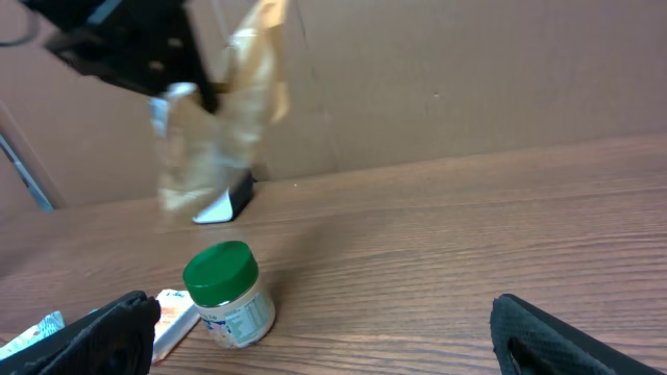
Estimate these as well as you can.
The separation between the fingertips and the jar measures 22.8 cm.
